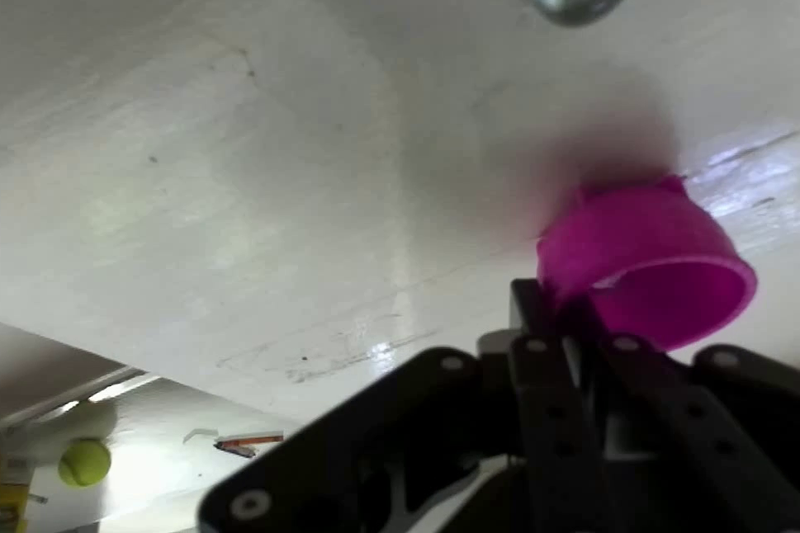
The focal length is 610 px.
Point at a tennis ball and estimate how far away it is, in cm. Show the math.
Position in the image: (86, 457)
Edges: (84, 440), (84, 487)
Span in pixels = 487 - 440 = 47 px
Real span ≈ 5.9 cm
Distance from the camera = focal length * real span / span in pixels = 610 * 5.9 / 47 = 76.6 cm
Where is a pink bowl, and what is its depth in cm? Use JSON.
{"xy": [636, 251], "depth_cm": 14.9}
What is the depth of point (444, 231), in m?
0.176
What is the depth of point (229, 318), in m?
0.204
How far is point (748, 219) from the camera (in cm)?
19.3
